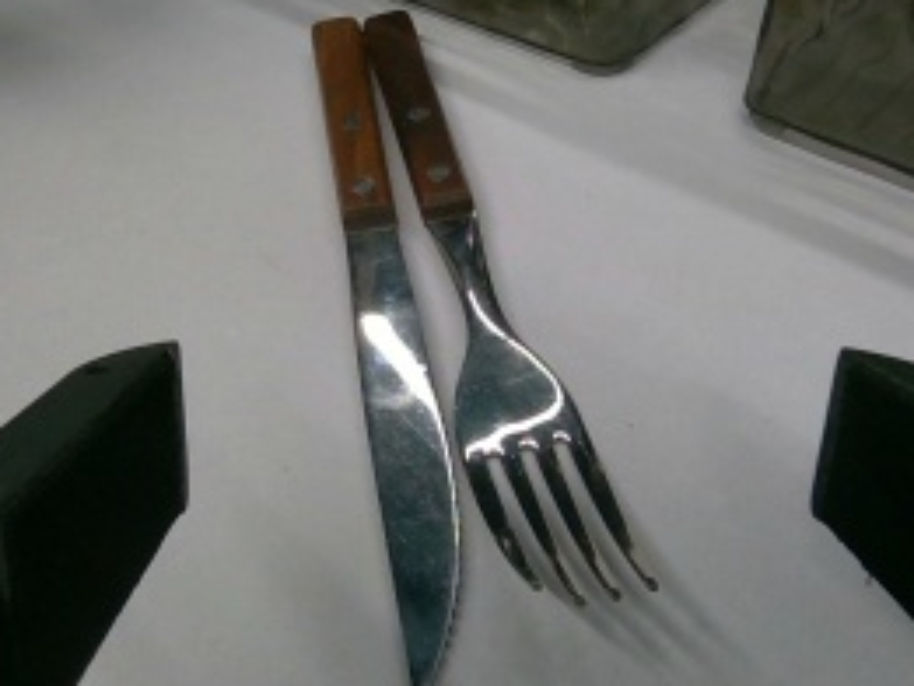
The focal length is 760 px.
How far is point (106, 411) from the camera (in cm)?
7.5
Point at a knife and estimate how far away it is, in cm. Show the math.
Location: (411, 453)
Edge pixels: (359, 359), (421, 349)
Apparent span = √((421 - 359)² + (359 - 349)²) = 63 px
Real span ≈ 1.3 cm
Depth = focal length × real span / apparent span = 760 × 1.3 / 63 = 15.7 cm
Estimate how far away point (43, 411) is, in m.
0.075
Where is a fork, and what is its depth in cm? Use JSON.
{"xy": [520, 425], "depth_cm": 14.6}
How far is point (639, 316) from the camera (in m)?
0.162
